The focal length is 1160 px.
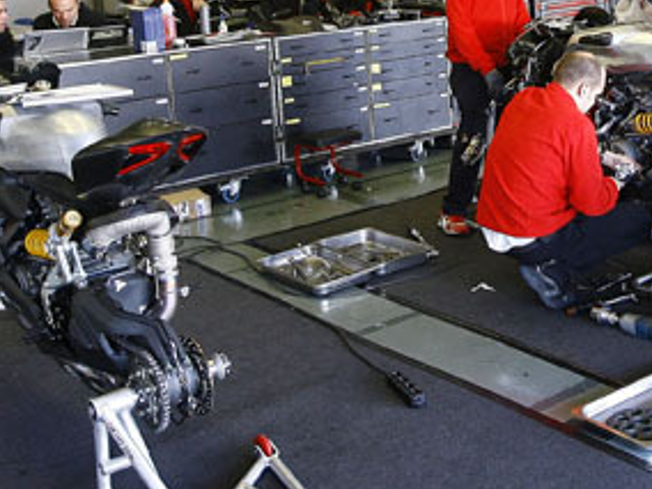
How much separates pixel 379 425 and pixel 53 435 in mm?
1071

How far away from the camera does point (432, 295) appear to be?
4.91 meters

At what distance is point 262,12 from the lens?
23.3 feet

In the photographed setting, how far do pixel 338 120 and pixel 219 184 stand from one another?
2.75 ft

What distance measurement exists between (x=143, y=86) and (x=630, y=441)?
3.72 meters

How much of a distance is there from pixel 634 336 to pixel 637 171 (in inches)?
30.4

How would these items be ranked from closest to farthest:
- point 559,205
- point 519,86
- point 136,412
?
1. point 136,412
2. point 559,205
3. point 519,86

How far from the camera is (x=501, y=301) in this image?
4.74 m

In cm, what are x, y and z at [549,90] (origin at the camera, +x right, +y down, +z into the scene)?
(84, -58, 427)

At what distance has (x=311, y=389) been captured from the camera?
4.12 m

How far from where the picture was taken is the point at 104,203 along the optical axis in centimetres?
332

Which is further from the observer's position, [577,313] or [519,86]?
[519,86]

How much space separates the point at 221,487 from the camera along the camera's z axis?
11.6ft

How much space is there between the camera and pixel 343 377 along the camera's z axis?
4.19 meters

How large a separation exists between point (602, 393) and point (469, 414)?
18.1 inches

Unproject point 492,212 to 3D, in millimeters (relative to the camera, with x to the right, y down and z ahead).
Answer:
(638, -122, 4420)

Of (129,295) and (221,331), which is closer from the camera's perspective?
(129,295)

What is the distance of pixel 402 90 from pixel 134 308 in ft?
13.2

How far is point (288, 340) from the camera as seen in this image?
4569 millimetres

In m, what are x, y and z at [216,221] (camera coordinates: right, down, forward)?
(-0.57, -0.13, 6.36)

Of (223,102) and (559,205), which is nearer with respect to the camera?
(559,205)

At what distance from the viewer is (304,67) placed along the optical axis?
6.78m

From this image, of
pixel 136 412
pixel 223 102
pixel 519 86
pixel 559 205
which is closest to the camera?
pixel 136 412
